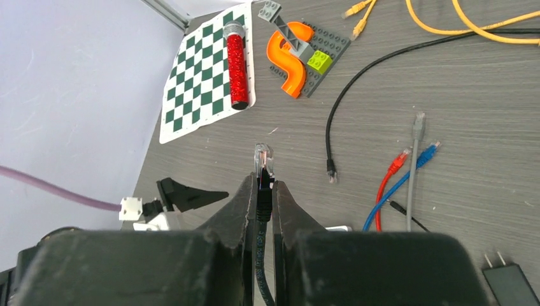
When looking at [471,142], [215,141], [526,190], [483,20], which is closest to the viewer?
[526,190]

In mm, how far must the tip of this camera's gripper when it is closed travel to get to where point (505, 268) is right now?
317

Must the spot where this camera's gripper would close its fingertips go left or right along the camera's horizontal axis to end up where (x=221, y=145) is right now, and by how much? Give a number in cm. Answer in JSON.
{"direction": "left", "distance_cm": 11.0}

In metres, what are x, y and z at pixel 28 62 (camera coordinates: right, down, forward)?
(-0.546, -0.205, 0.613)

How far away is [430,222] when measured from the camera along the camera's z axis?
14.41 inches

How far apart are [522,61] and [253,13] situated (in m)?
0.55

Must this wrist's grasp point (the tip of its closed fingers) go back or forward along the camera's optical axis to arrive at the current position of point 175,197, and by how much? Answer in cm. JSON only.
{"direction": "forward", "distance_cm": 21.2}

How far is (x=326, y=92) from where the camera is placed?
0.51 meters

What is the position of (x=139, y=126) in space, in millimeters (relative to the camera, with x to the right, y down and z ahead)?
(-403, -83, 833)

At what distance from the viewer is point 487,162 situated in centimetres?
34.8

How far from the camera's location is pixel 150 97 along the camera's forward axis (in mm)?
851

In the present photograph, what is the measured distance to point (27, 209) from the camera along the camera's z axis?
64.4cm

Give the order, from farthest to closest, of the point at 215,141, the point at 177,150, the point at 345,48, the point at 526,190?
the point at 177,150 > the point at 215,141 > the point at 345,48 > the point at 526,190

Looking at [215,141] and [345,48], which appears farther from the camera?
[215,141]

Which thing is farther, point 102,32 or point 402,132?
point 102,32

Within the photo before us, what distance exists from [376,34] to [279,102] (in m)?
0.21

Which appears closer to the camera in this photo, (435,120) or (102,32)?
(435,120)

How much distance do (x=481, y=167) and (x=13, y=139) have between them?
887mm

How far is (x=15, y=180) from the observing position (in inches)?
24.44

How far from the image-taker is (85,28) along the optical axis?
691 millimetres

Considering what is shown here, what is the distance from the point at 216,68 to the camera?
0.71 m

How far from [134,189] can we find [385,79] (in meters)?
0.71

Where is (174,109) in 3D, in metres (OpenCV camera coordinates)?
(-0.273, -0.125, 0.769)

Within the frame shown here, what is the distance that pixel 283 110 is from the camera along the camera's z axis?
0.56m

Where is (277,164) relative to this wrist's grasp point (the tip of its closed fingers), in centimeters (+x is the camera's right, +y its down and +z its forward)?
(1.5, 0.4, 37.9)

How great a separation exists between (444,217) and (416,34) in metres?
0.29

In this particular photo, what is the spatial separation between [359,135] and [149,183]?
22.37 inches
